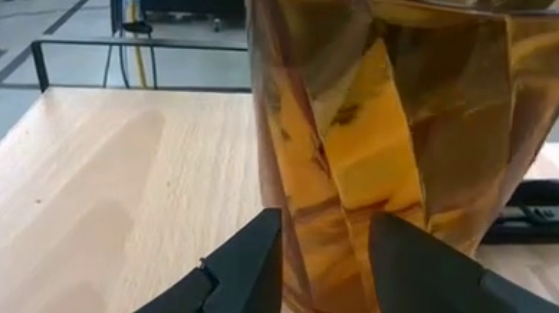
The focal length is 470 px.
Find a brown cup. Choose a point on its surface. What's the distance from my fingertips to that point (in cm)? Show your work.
Where the fingertips would meet: at (328, 228), depth ≈ 11.0 cm
Brown cup: at (426, 114), depth ≈ 9.7 cm
Forward = object depth − fingertip depth = 9.7 − 11.0 = -1.3 cm
Right of the fingertips ≈ 1.9 cm
Down from the fingertips ≈ -2.6 cm
Distance = √(forward² + right² + down²) = √((-1.3)² + 1.9² + (-2.6)²) = 3.5 cm
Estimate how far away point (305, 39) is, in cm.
9.7
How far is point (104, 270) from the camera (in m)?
0.168
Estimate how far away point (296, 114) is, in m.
0.108
